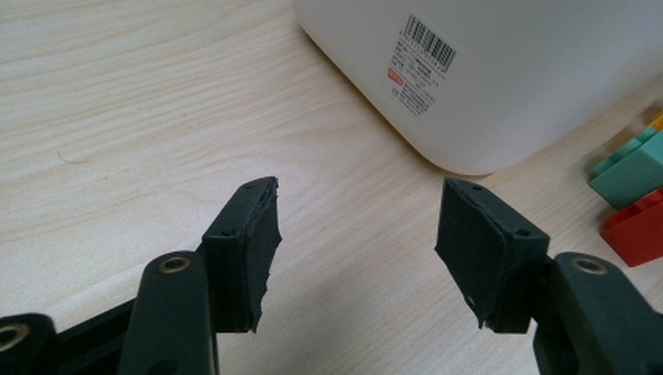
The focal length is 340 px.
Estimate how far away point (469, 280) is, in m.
0.081
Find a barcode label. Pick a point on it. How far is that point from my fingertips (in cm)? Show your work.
Where the fingertips would meet: at (360, 210), depth ≈ 11.4 cm
Barcode label: at (435, 49), depth ≈ 12.3 cm
Forward = object depth - fingertip depth = 12.3 - 11.4 = 0.9 cm
Right of the fingertips ≈ 2.8 cm
Down from the fingertips ≈ -5.8 cm
Total distance = √(forward² + right² + down²) = √(0.9² + 2.8² + (-5.8)²) = 6.5 cm
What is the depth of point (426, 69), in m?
0.131
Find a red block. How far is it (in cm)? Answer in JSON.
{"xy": [632, 232], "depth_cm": 14.9}
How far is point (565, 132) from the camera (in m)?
0.165
